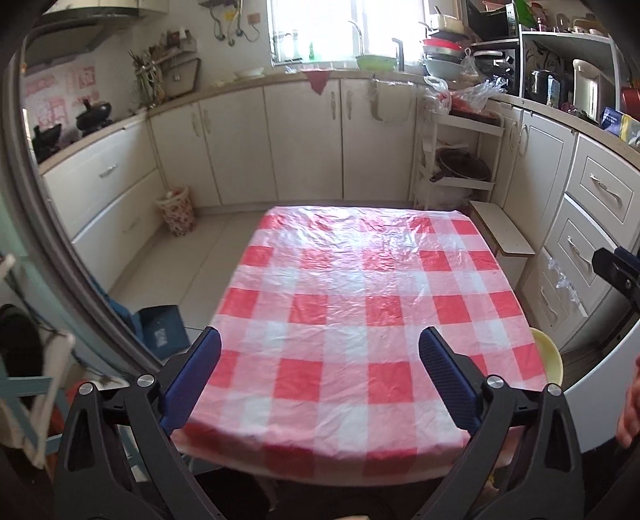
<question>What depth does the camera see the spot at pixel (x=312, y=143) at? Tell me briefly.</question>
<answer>1150 mm or so.</answer>
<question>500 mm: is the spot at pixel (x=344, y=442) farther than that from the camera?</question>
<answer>No</answer>
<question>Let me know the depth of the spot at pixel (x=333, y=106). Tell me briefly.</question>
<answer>Roughly 1010 mm.</answer>
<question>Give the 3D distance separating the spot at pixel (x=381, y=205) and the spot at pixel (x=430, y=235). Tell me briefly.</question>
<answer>About 909 mm apart.</answer>
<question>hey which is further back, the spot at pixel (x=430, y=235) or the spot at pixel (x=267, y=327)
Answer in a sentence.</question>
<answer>The spot at pixel (x=430, y=235) is further away.</answer>
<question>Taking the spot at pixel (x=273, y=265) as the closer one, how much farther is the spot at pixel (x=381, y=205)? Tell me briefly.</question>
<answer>About 908 mm.</answer>
